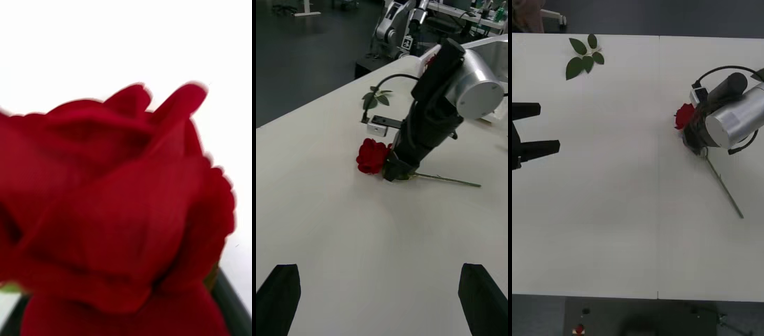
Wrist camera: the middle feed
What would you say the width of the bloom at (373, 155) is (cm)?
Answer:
Roughly 6.5 cm
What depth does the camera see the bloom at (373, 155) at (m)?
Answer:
Roughly 0.443 m
